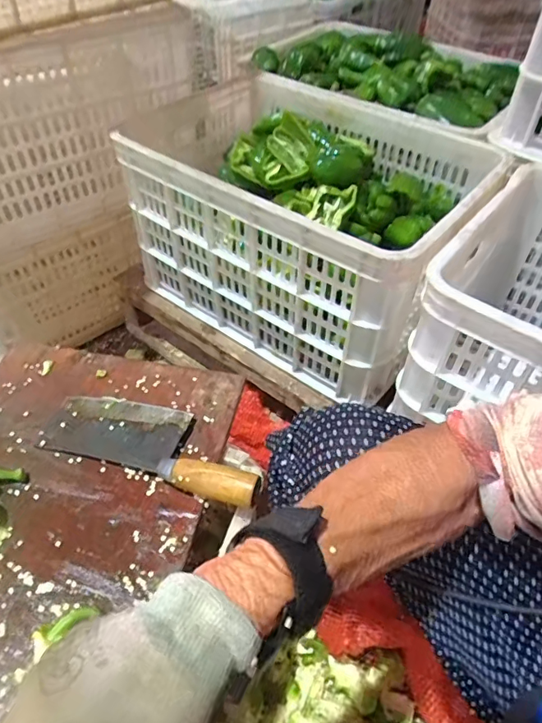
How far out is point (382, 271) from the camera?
560 mm

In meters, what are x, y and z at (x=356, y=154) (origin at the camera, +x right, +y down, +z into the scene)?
(0.136, -0.328, 0.776)

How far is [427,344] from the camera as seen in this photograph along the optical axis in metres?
0.564

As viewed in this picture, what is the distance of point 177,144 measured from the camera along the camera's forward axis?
0.925 meters

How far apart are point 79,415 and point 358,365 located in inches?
14.63

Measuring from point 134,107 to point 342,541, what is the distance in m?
0.831

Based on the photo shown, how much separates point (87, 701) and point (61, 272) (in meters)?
0.878

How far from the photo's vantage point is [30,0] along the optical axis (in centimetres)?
67.5

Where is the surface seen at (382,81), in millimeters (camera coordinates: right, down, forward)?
(205, -515, 900)

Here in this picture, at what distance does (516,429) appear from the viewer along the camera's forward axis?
28.5 centimetres

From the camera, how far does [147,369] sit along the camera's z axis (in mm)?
592

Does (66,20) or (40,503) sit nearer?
(40,503)

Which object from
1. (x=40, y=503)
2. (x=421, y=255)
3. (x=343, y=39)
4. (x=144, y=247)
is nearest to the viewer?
(x=40, y=503)

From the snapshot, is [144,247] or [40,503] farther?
[144,247]

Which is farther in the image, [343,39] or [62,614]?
[343,39]

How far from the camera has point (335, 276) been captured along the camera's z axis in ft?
2.031

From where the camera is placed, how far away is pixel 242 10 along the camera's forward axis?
115.8cm

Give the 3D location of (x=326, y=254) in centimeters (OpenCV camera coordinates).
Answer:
(6.7, -13.0, 59.1)

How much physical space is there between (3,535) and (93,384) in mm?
188

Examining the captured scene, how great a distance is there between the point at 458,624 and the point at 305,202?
62.7cm

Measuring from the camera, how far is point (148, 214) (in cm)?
81.1

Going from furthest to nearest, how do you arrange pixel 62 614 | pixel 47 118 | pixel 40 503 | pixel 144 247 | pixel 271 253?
pixel 144 247 > pixel 47 118 > pixel 271 253 > pixel 40 503 > pixel 62 614

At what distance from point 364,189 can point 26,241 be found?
596mm
